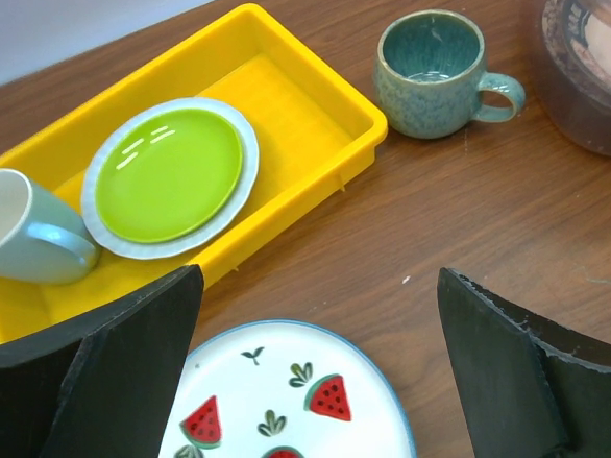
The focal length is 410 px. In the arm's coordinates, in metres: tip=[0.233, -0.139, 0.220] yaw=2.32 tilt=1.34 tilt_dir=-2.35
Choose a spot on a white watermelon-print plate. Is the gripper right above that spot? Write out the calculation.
White watermelon-print plate: pixel (272, 389)
Spot straight below the gripper: (368, 355)
Error right in the image ≈ -0.076 m
Error up in the image ≈ -0.023 m
Image right, in the arm's axes = (cos(yaw), sin(yaw)) = (cos(2.32), sin(2.32)) = (-0.681, 0.732)
Image up, in the arm's axes = (-sin(yaw), cos(yaw)) = (-0.732, -0.681)
Move = error right * image right + error up * image up = -0.076 * (-0.681, 0.732) + (-0.023) * (-0.732, -0.681) = (0.069, -0.040) m
New position = tip + move = (0.233, -0.139) + (0.069, -0.040) = (0.302, -0.179) m
Length of the move = sqrt(0.069^2 + (-0.040)^2) = 0.080 m
Lined up (within 0.02 m)? 0.080 >= 0.02, so no
